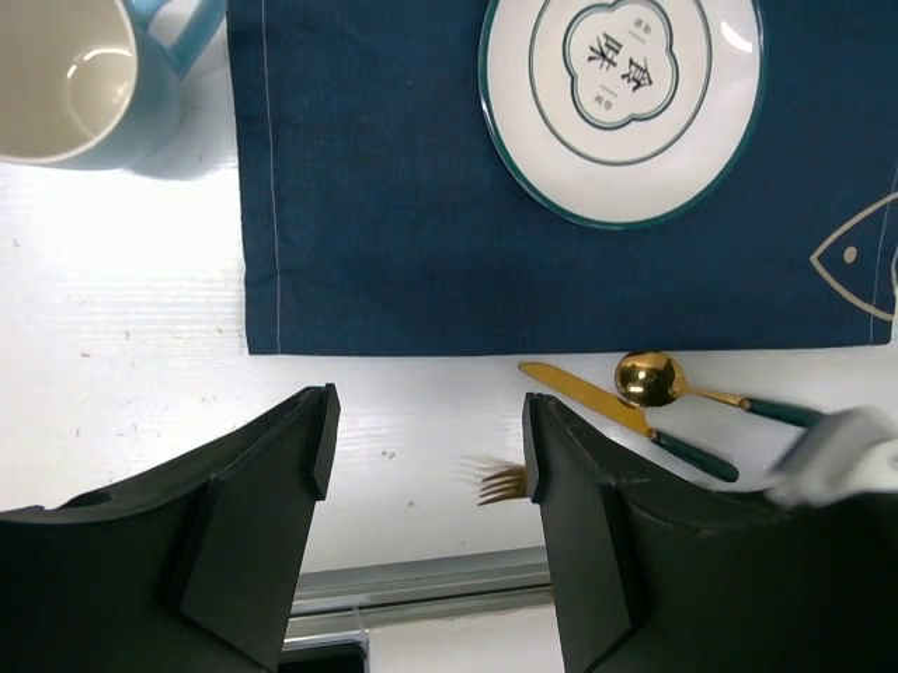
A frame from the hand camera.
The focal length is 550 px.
Compared with the fingertips, the mug sits off to the side by 18.3 cm to the left.
In the pointing direction, the distance still to close between the jaws and the navy placemat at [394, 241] is 17.5 cm.
For the fingers to line up with the plate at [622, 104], the hand should shift 11.0 cm to the right.
To bring the tool in line with the navy placemat, nudge it left.
Along the gripper's pointing direction, the mug lies ahead of the fingertips by 20.0 cm.
Along the tool axis, the plate sits beyond the tool tip by 24.5 cm.
